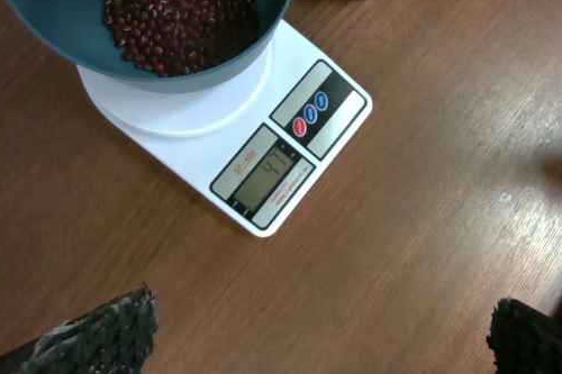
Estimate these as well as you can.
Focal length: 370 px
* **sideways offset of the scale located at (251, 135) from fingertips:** Left 6 cm
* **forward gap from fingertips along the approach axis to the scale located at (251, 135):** 21 cm
